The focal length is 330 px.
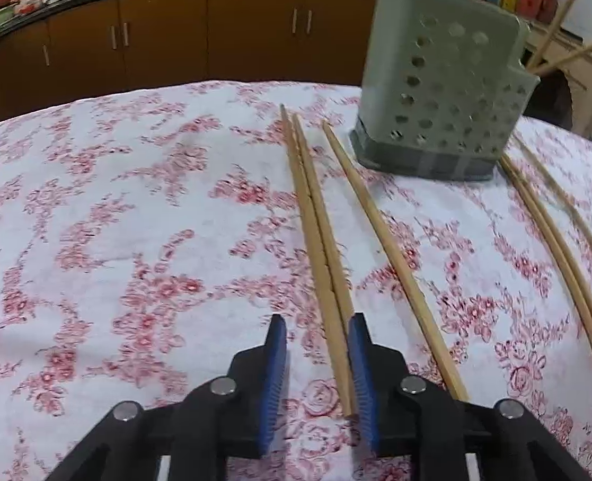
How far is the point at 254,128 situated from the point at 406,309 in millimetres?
195

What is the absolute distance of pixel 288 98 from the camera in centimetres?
31.4

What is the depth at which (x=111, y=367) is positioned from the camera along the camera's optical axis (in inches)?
4.94

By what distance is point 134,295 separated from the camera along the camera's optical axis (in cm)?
15.3

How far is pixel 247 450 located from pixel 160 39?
1.451 metres

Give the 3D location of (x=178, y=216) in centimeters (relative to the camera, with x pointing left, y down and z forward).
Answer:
(7.3, -1.5, 19.3)

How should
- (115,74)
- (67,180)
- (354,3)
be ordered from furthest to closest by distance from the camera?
(115,74) → (354,3) → (67,180)

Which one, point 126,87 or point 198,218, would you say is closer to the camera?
point 198,218

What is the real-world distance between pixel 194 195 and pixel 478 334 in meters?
0.191

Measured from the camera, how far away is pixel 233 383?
0.080 meters

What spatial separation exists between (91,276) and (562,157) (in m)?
0.524

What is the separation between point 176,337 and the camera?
5.53 inches

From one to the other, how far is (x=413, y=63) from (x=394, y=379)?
0.616 ft

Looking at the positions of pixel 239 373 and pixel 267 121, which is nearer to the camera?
pixel 239 373

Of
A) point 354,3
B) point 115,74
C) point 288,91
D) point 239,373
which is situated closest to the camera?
point 239,373

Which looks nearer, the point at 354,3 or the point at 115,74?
the point at 354,3

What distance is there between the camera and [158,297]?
154mm

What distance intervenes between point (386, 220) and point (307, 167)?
0.070m

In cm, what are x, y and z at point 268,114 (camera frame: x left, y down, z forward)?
(2.7, -11.8, 28.8)

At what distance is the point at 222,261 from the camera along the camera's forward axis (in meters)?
0.172

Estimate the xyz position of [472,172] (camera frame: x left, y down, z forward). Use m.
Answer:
(-0.146, -0.057, 0.240)

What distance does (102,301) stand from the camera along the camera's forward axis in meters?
0.148

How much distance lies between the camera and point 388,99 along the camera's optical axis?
200 millimetres
